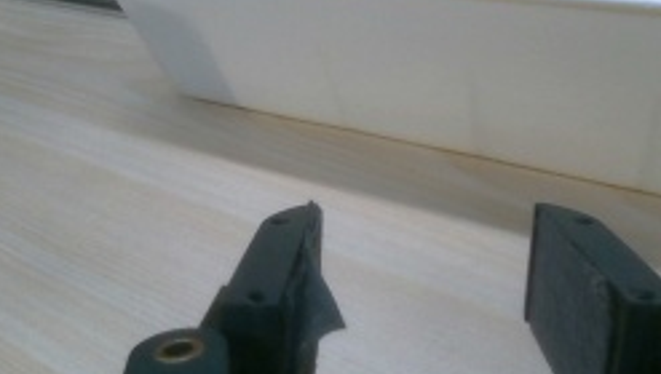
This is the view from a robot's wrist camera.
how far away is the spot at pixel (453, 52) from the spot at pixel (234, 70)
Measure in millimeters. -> Around 105 millimetres, point to point.
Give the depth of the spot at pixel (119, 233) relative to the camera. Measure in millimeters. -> Looks like 246 millimetres.
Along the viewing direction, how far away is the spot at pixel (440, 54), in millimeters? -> Close to 187 millimetres.
